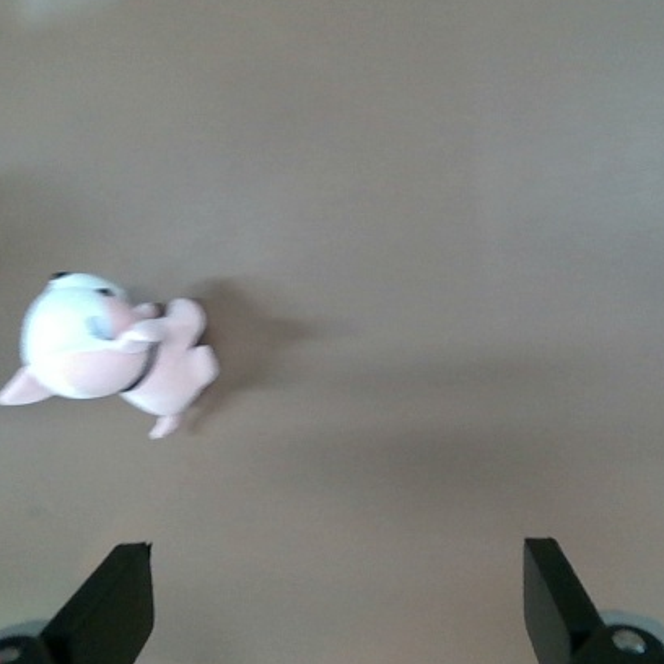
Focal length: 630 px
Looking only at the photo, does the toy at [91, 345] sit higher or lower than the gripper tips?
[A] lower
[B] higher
B
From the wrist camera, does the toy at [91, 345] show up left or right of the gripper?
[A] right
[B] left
B
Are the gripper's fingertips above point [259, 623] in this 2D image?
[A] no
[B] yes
B
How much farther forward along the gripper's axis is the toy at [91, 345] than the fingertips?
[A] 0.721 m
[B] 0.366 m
B
